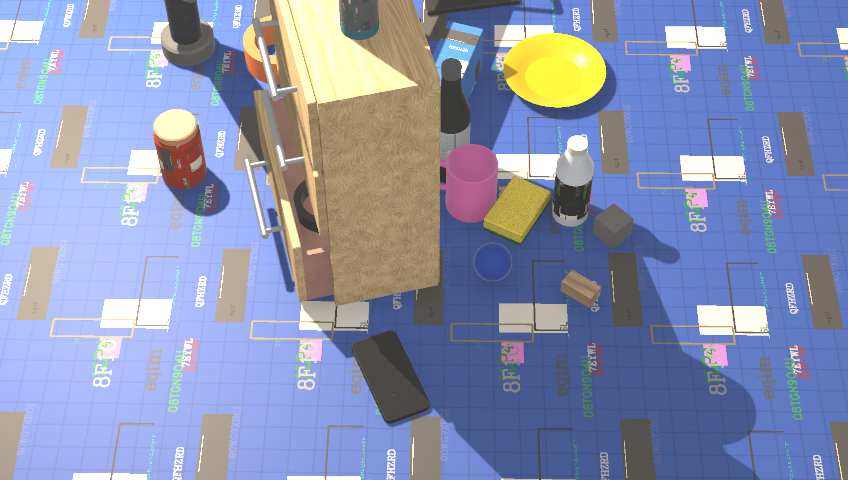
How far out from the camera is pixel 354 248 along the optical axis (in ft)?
6.985

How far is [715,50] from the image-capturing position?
2543 mm

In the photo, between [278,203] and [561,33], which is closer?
[278,203]

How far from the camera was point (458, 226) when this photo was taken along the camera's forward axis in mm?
2316

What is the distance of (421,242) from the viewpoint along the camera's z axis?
2.157 m

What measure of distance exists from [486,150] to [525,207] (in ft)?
0.346

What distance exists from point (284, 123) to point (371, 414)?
512mm

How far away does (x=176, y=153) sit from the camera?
228.9 centimetres

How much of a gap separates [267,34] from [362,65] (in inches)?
25.60

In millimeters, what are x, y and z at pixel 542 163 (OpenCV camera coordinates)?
(187, -121, 2393)

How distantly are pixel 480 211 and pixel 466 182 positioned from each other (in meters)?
0.072

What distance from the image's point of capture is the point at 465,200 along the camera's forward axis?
2280mm

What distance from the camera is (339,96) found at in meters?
1.888

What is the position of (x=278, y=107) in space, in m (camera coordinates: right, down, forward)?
(-0.224, -0.204, 2.328)

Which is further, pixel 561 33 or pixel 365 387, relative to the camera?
pixel 561 33

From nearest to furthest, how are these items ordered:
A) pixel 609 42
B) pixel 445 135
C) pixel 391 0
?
pixel 391 0 → pixel 445 135 → pixel 609 42

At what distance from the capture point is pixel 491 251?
2.215 m
